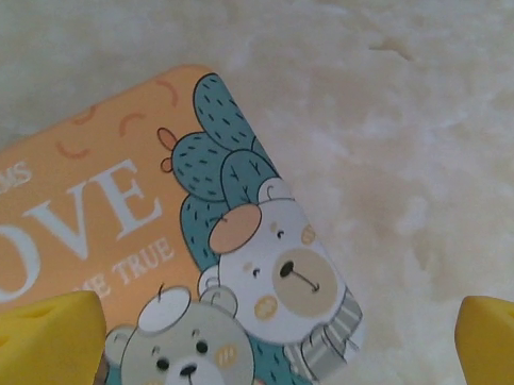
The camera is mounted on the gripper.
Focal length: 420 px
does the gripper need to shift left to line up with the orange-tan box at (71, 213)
Yep.
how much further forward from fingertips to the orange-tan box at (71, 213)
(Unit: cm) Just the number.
5.4
